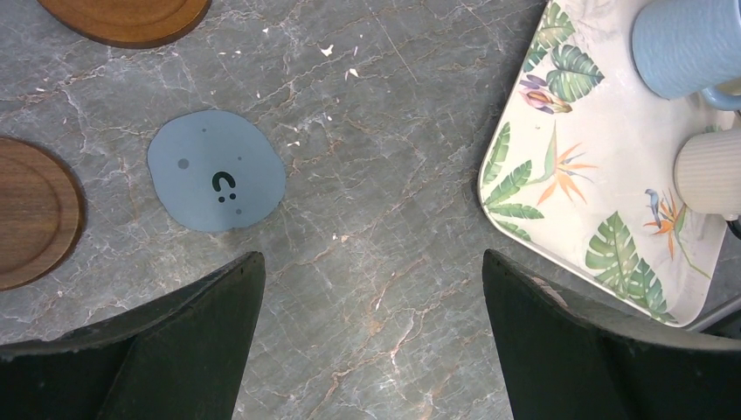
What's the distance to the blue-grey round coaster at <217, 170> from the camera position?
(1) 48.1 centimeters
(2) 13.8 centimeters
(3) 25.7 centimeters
3
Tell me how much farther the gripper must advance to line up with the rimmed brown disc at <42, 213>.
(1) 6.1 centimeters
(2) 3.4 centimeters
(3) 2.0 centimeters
1
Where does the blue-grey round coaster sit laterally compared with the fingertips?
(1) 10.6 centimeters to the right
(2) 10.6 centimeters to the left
2
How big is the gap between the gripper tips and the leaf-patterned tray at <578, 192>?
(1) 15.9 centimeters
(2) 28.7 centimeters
2
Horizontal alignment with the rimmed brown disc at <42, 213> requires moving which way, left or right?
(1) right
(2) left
2
